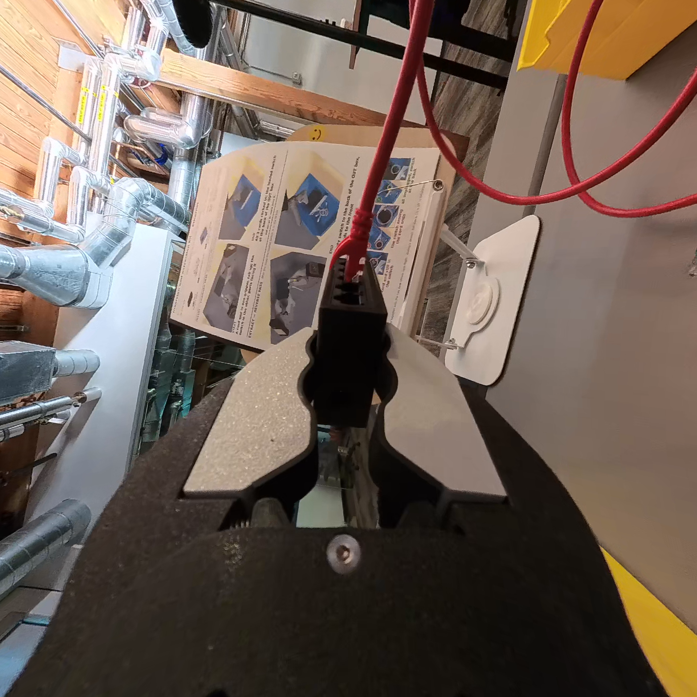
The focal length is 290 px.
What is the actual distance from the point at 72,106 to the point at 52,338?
1.925 meters

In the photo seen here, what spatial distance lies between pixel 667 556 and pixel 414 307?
26.0 cm

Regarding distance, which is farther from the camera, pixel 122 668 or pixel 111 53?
pixel 111 53

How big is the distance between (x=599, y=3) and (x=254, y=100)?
315.0 centimetres

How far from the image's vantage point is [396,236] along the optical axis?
351 millimetres

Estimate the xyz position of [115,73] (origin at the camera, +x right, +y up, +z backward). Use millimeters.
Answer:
(-1732, 2042, -2171)

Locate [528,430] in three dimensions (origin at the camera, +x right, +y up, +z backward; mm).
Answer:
(187, -85, -305)

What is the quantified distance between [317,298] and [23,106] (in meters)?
3.439

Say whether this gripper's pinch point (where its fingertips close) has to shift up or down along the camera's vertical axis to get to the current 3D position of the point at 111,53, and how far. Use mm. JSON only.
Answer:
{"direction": "up", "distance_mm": 2147}

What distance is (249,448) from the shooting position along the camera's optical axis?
0.234 ft

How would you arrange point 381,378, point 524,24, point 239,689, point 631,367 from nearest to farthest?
point 239,689 → point 381,378 → point 631,367 → point 524,24

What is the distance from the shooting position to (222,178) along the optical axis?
46.5cm

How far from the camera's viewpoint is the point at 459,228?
8.074 feet

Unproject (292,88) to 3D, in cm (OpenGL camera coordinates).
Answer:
(-48.5, 223.4, -251.5)

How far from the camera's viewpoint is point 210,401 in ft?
0.278

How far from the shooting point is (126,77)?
2.277 meters

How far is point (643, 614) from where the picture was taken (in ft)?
0.516

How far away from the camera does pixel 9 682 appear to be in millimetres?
1959

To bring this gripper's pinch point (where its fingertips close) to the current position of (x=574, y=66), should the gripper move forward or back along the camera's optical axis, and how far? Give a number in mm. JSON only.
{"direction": "forward", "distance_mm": 85}

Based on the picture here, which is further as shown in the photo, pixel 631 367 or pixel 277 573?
pixel 631 367

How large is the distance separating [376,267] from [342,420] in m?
0.275

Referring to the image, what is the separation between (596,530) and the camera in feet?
0.715

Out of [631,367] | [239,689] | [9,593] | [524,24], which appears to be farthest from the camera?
[9,593]

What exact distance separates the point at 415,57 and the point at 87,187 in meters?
3.008

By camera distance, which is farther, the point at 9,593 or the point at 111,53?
the point at 9,593

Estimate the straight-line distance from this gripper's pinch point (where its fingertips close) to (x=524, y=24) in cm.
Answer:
75.0

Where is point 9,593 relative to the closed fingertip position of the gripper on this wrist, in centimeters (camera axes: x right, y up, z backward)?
(-278.3, -202.1, -225.6)
